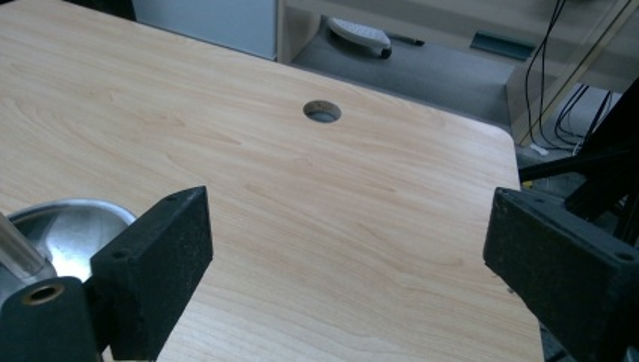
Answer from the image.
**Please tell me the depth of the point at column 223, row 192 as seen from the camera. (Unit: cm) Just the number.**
31.7

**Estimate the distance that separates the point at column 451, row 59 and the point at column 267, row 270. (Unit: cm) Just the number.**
208.3

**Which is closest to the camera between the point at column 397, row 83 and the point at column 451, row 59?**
point at column 397, row 83

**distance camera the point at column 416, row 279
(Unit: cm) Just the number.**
27.8

